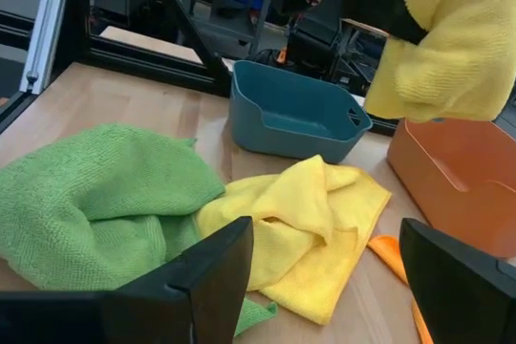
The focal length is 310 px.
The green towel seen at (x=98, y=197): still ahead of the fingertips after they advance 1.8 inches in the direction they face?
Yes.
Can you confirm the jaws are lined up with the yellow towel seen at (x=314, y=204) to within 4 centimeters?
No.
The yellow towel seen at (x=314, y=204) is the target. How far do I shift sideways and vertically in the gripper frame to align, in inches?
Right 0.2 inches, down 3.4 inches.
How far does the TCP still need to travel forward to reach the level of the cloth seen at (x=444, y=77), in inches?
4.6 inches.
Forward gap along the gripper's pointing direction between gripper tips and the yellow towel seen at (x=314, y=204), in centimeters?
19.2 centimeters.
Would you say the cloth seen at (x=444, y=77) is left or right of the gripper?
Right.
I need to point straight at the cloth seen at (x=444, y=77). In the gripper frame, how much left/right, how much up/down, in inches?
Right 3.4 inches, up 1.7 inches.
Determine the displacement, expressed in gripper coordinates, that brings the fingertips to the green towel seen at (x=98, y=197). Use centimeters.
Left 15.5 centimeters, down 3.9 centimeters, forward 10.6 centimeters.
